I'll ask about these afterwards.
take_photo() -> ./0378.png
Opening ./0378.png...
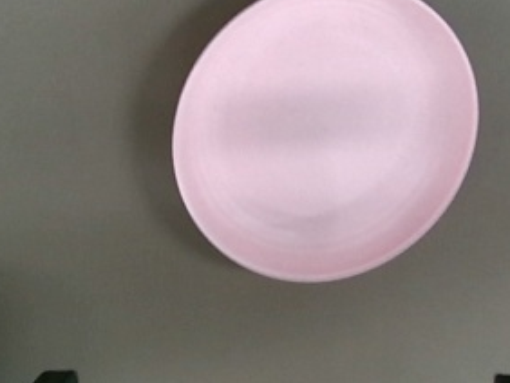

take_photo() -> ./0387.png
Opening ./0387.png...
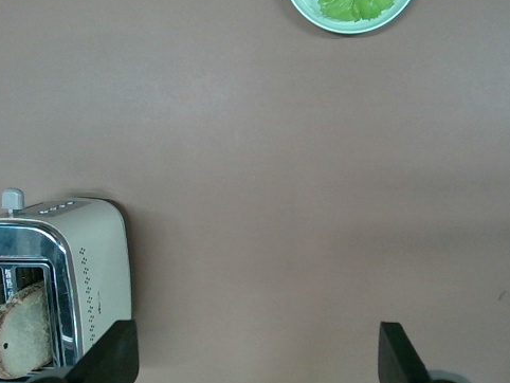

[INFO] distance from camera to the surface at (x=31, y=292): 52.6 cm.
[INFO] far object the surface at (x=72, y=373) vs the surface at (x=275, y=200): The surface at (x=275, y=200).
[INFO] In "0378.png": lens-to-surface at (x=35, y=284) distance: 45.2 cm.
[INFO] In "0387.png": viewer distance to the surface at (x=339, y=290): 66.0 cm.
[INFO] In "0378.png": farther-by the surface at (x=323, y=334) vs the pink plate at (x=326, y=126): 7.0 cm.
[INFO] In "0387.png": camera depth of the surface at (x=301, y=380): 69.2 cm.
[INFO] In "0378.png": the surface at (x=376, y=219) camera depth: 47.9 cm.
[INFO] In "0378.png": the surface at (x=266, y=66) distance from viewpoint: 42.7 cm.
